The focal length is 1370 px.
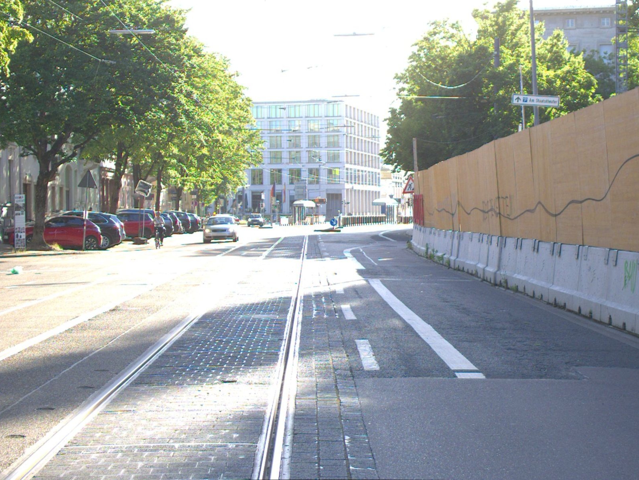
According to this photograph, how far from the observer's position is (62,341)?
1608 cm

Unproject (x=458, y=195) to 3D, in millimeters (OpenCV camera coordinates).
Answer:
(4047, -1299, 39737)

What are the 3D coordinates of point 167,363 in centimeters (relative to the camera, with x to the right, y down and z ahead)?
(-153, 123, 1382)

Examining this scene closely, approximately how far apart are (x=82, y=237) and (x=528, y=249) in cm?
3302

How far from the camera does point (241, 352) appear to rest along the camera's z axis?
1462 cm

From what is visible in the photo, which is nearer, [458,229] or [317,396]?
[317,396]

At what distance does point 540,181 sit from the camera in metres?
25.0

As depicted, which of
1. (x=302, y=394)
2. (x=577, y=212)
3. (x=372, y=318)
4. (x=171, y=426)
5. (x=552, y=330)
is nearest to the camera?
(x=171, y=426)

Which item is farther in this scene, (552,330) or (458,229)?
(458,229)

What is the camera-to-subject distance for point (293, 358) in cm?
1414

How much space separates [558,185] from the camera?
23.2 metres

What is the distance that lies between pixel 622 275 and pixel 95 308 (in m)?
8.23

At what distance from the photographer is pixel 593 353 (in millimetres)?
14911

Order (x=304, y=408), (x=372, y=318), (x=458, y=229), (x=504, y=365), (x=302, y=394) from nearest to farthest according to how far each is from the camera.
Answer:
(x=304, y=408)
(x=302, y=394)
(x=504, y=365)
(x=372, y=318)
(x=458, y=229)

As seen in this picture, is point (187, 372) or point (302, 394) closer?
point (302, 394)

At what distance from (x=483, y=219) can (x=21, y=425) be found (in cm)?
2601

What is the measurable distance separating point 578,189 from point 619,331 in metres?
4.37

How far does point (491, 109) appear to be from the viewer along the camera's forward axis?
7038 centimetres

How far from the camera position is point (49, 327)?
18.3 metres

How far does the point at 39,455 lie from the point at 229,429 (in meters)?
1.39

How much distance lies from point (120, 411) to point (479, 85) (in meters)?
60.1

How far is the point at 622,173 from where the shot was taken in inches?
729

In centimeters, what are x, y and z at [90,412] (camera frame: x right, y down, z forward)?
(-175, 131, 1050)
